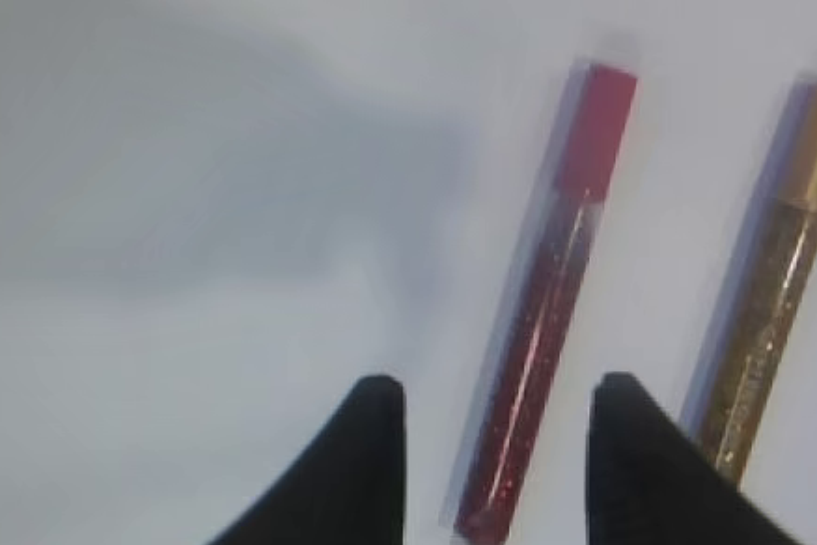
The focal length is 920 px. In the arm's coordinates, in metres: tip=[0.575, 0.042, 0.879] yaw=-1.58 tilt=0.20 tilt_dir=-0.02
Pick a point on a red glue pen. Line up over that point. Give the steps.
Red glue pen: pixel (545, 305)
Where the gripper would land: (491, 248)
Gap right in the picture ≈ 0.013 m
Gap up in the picture ≈ -0.012 m
Picture right, in the arm's axes = (cos(yaw), sin(yaw)) = (cos(-1.58), sin(-1.58)) = (-0.009, -1.000)
Picture up, in the arm's axes = (-sin(yaw), cos(yaw)) = (1.000, -0.009)
Move = gap right × picture right + gap up × picture up = 0.013 × (-0.009, -1.000) + (-0.012) × (1.000, -0.009) = (-0.012, -0.013) m
Target = tip + move = (0.575, 0.042) + (-0.012, -0.013) = (0.563, 0.029) m
Length of the move = √((-0.012)² + (-0.013)²) = 0.018 m
Lined up already (within 0.02 m)? 0.018 < 0.02, so yes
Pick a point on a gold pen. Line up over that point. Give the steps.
Gold pen: pixel (778, 273)
Where the gripper would land: (491, 248)
Gap right in the picture ≈ 0.069 m
Gap up in the picture ≈ -0.003 m
Picture right, in the arm's axes = (cos(yaw), sin(yaw)) = (cos(-1.58), sin(-1.58)) = (-0.009, -1.000)
Picture up, in the arm's axes = (-sin(yaw), cos(yaw)) = (1.000, -0.009)
Move = gap right × picture right + gap up × picture up = 0.069 × (-0.009, -1.000) + (-0.003) × (1.000, -0.009) = (-0.004, -0.069) m
Target = tip + move = (0.575, 0.042) + (-0.004, -0.069) = (0.571, -0.027) m
Length of the move = √((-0.004)² + (-0.069)²) = 0.069 m
Lined up already (within 0.02 m)? 0.069 ≥ 0.02, so no
